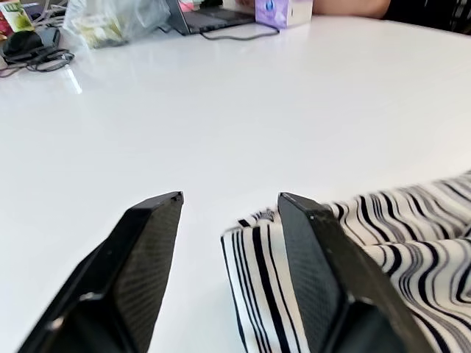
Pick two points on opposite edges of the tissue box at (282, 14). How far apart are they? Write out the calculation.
True size ≈ 15.0 cm
Edge pixels: (255, 14), (311, 14)
Apparent size = 311 - 255 = 56 px
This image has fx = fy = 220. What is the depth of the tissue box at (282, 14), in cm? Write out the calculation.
Distance from the camera = focal length · true size / apparent size = 220 · 15.0 / 56 = 58.9 cm
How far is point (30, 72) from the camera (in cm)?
46.6
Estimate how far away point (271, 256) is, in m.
0.130
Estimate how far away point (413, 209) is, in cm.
16.3
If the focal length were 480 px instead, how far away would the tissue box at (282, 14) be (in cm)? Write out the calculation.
Distance from the camera = focal length · true size / apparent size = 480 · 15.0 / 56 = 128.6 cm
